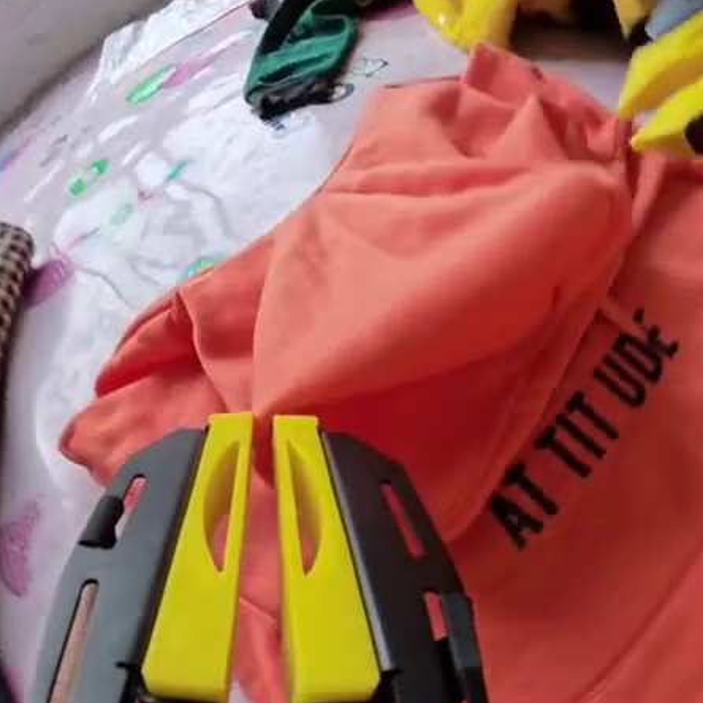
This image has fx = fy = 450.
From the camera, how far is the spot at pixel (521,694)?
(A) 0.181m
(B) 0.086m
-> (A) 0.181m
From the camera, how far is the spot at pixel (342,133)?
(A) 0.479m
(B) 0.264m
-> (A) 0.479m
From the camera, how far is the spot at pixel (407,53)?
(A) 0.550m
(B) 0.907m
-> (A) 0.550m
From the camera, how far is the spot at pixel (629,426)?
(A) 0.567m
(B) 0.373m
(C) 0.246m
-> (C) 0.246m
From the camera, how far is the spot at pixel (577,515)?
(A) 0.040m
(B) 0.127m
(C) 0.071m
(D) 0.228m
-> (D) 0.228m
